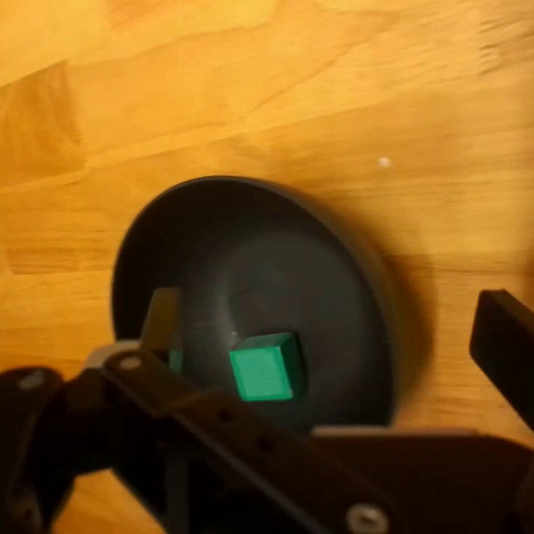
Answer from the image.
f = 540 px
How wide is the green block located at <264, 354> from the gripper's point of view?
=> 4.1 cm.
Checking: how far is the green block located at <264, 354> from my camera right now?
=> 30.7 cm.
